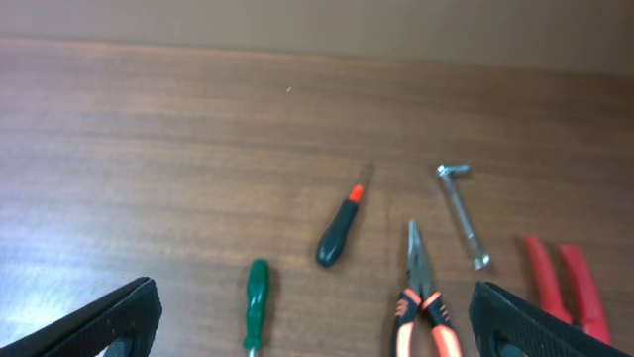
### If the green screwdriver seen at (259, 297) were pulled directly toward the red pliers seen at (586, 289), would it move to the right or left in the image?
right

### A box must be placed so both the green screwdriver seen at (259, 297) and the red pliers seen at (586, 289) are to its right in the image. Which one should it sit just beside, the green screwdriver seen at (259, 297) or the red pliers seen at (586, 289)?
the green screwdriver

### If the gripper is at the image centre, which way, right or left, must it move in the image to get away from the bent key seen at (463, 214)?
left

### For the bent key seen at (463, 214) to come late in a sideways sweep across the picture, which side should the sweep start on, left or right?
left

